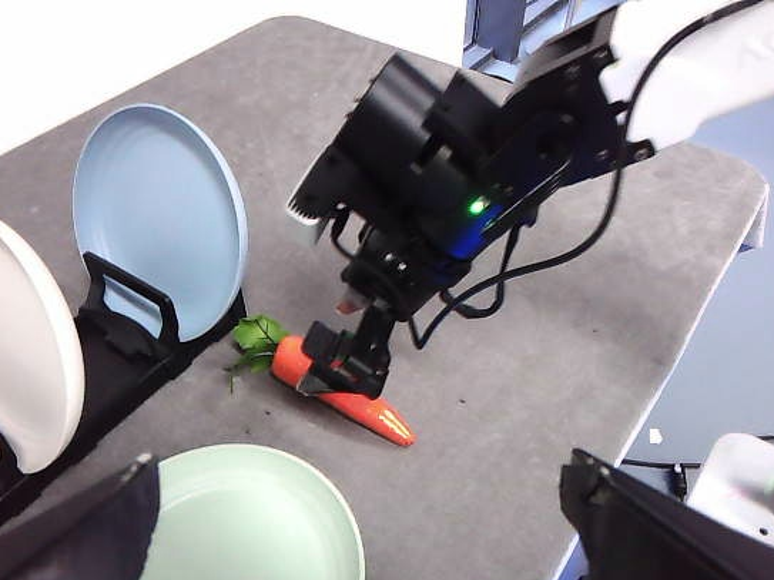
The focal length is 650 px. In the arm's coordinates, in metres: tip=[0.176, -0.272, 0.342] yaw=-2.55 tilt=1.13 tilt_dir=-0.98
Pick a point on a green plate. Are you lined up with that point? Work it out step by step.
Green plate: pixel (241, 572)
Going straight down, the gripper lands: below the image
Gap right in the image ≈ -0.088 m
Gap up in the image ≈ 0.130 m
Image right, in the arm's axes = (cos(yaw), sin(yaw)) = (cos(-2.55), sin(-2.55)) = (-0.830, -0.558)
Image up, in the arm's axes = (-sin(yaw), cos(yaw)) = (0.558, -0.830)
Move = gap right * image right + gap up * image up = -0.088 * (-0.830, -0.558) + 0.130 * (0.558, -0.830) = (0.146, -0.059) m
Goal = tip + move = (0.176, -0.272) + (0.146, -0.059) = (0.322, -0.331) m
Distance to move = sqrt(0.146^2 + (-0.059)^2) = 0.157 m
Lined up (within 0.02 m)? 0.157 >= 0.02, so no
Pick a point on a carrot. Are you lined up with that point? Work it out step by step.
Carrot: pixel (347, 404)
Going straight down, the gripper lands: below the image
Gap right in the image ≈ -0.016 m
Gap up in the image ≈ 0.261 m
Image right, in the arm's axes = (cos(yaw), sin(yaw)) = (cos(-2.55), sin(-2.55)) = (-0.830, -0.558)
Image up, in the arm's axes = (-sin(yaw), cos(yaw)) = (0.558, -0.830)
Move = gap right * image right + gap up * image up = -0.016 * (-0.830, -0.558) + 0.261 * (0.558, -0.830) = (0.159, -0.208) m
Goal = tip + move = (0.176, -0.272) + (0.159, -0.208) = (0.335, -0.480) m
Distance to move = sqrt(0.159^2 + (-0.208)^2) = 0.262 m
Lined up (within 0.02 m)? 0.262 >= 0.02, so no
